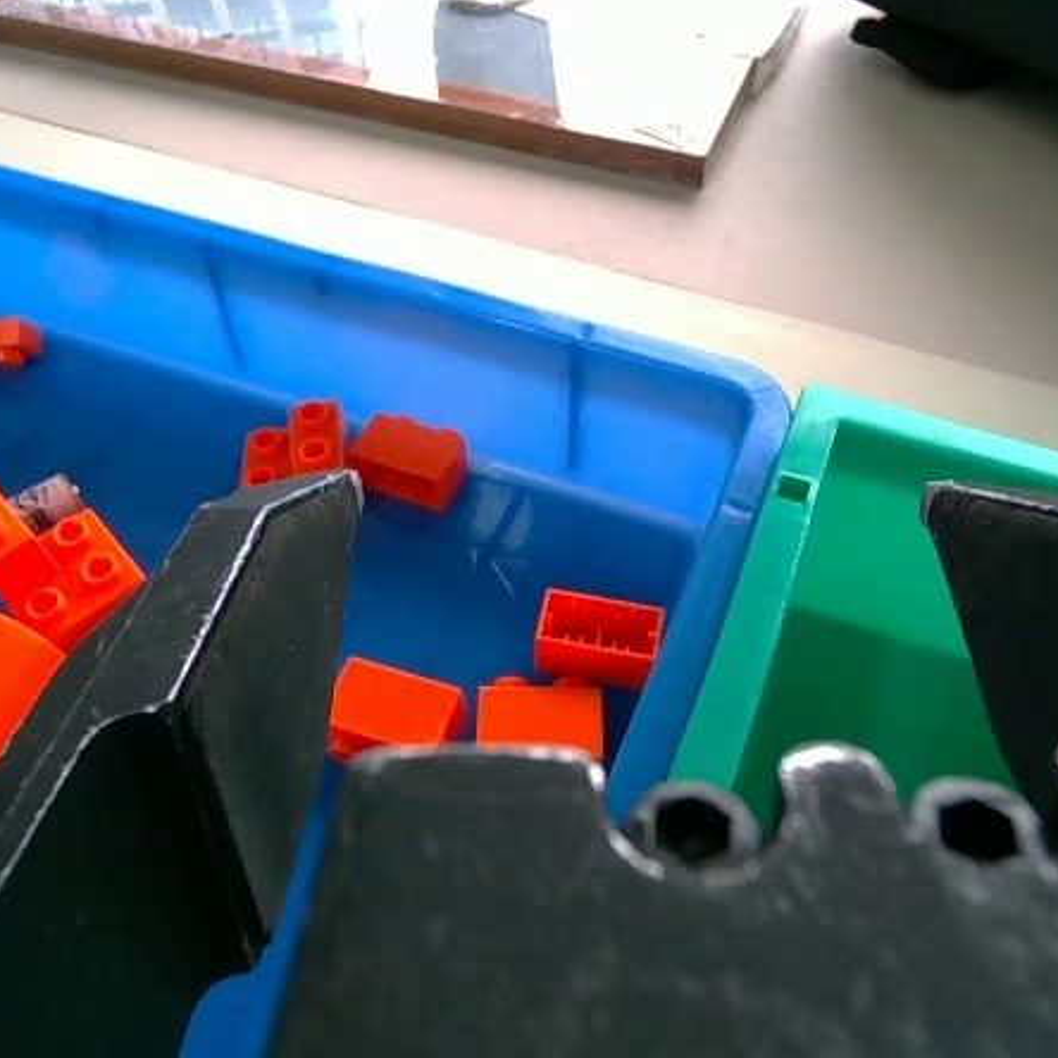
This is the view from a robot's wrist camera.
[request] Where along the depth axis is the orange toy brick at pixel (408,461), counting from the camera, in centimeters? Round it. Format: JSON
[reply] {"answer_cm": 25}
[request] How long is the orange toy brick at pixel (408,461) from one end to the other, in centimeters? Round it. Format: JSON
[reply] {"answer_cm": 3}
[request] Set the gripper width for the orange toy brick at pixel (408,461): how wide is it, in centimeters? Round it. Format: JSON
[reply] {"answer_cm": 2}
